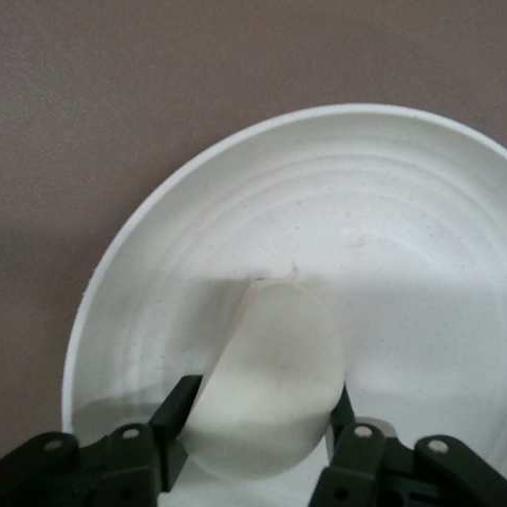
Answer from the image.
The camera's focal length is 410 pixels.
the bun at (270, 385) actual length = 6.2 cm
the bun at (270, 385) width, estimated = 4.0 cm
